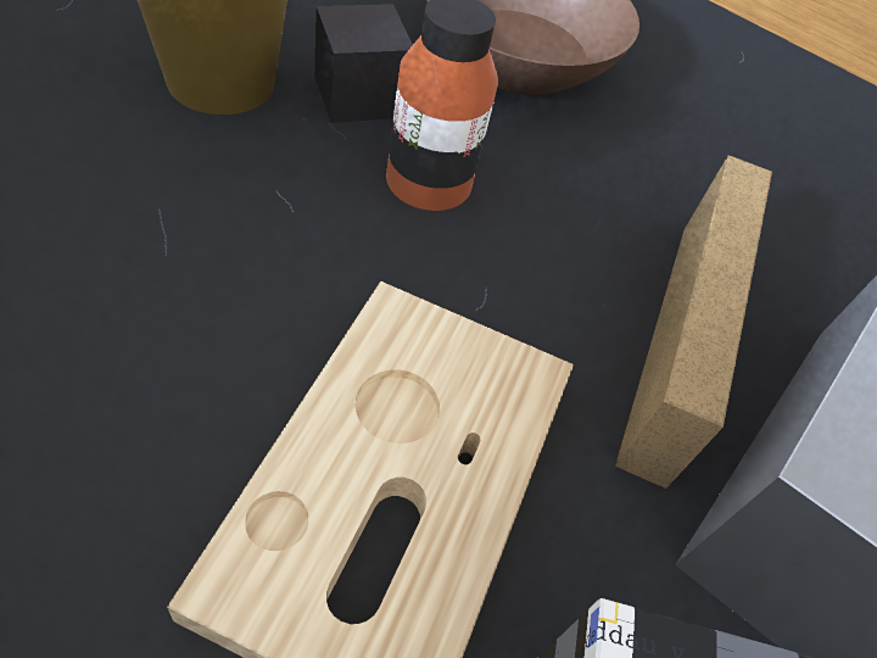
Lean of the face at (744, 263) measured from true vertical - 90°
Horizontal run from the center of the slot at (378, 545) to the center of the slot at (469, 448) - 50 millimetres
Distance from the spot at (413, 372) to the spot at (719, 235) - 142 millimetres
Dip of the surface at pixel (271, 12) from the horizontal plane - 81°
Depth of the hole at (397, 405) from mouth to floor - 5 millimetres
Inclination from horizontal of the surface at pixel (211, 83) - 82°
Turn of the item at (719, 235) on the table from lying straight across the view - 67°
